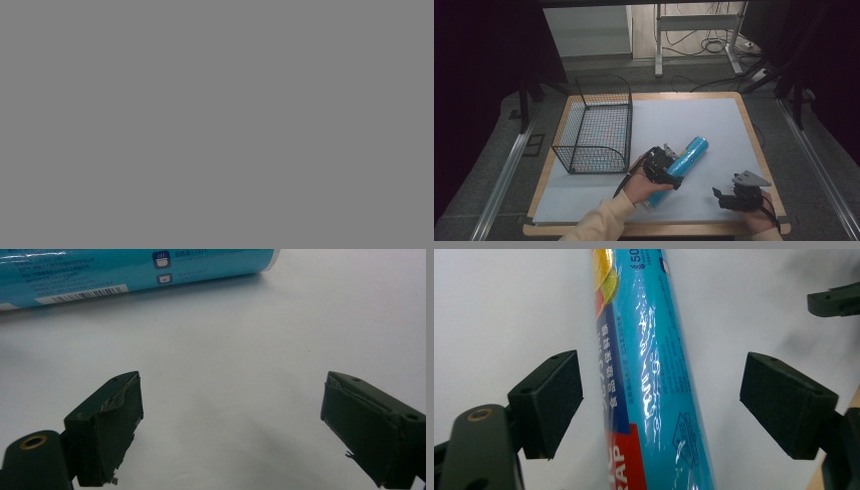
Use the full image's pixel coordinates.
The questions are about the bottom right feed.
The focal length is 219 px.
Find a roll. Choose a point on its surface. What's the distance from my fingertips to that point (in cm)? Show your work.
Where the fingertips would meet: at (656, 360), depth ≈ 10.8 cm
Roll: at (650, 373), depth ≈ 11.5 cm
Forward = object depth - fingertip depth = 11.5 - 10.8 = 0.7 cm
Right of the fingertips ≈ -0.3 cm
Down from the fingertips ≈ 0.7 cm
Distance = sqrt(forward^2 + right^2 + down^2) = sqrt(0.7^2 + (-0.3)^2 + 0.7^2) = 1.0 cm
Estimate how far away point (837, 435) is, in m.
0.07
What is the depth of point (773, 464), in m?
0.16
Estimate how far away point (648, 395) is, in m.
0.11
